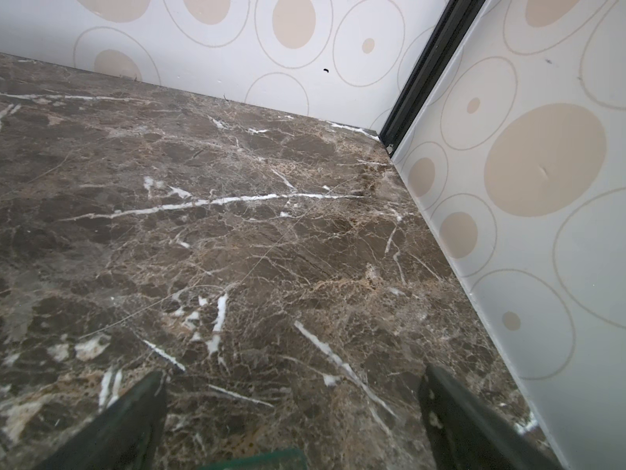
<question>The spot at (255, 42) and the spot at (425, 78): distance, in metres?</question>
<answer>Roughly 0.256 m in a straight line.</answer>
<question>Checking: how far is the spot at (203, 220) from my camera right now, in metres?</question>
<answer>Roughly 0.221 m from the viewpoint.</answer>
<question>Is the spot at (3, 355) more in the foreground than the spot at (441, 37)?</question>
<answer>yep</answer>
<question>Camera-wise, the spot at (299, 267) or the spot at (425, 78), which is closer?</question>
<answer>The spot at (299, 267) sits closer.</answer>
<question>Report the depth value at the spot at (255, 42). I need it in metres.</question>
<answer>The spot at (255, 42) sits about 0.357 m away.</answer>
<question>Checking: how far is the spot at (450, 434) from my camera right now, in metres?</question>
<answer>Roughly 0.083 m.</answer>
